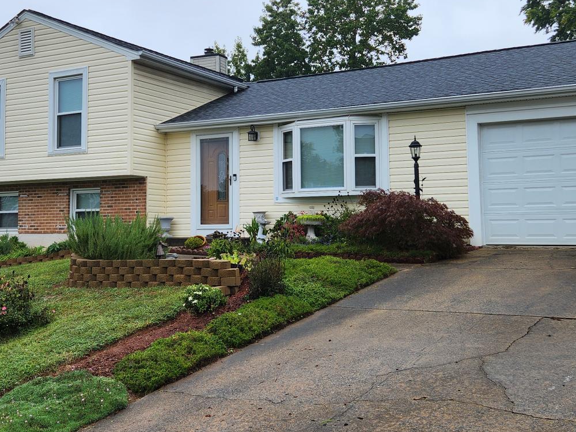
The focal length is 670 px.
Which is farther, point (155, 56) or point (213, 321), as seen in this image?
point (155, 56)

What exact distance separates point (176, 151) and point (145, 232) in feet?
17.2

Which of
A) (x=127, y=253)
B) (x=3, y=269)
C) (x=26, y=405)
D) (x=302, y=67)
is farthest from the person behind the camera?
(x=302, y=67)

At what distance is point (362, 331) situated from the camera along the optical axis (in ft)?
22.7

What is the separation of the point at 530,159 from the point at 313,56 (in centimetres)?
2498

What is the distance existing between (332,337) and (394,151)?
267 inches

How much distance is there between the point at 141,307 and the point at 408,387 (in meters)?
3.86

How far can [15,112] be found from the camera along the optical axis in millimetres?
15487

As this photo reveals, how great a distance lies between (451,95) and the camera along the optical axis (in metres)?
12.2

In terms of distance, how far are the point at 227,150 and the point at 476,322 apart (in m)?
8.67

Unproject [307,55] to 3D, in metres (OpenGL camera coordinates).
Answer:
(1.03, 8.58, -35.39)

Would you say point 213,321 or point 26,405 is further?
point 213,321

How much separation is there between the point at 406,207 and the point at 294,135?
3440 mm

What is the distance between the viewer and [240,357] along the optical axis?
6.45 meters

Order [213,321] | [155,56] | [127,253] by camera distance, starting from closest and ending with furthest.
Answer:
[213,321] < [127,253] < [155,56]

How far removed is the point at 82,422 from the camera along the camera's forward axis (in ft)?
16.6

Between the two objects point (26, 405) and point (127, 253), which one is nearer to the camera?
point (26, 405)

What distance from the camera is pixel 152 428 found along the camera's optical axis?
15.9ft

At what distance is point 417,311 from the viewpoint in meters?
7.55

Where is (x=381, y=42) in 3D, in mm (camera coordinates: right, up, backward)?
(4951, 9267, -35581)

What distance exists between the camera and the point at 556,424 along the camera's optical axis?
13.8 feet

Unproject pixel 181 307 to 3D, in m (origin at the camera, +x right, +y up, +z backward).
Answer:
(-1.23, -1.05, -7.74)

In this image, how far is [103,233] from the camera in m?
9.85
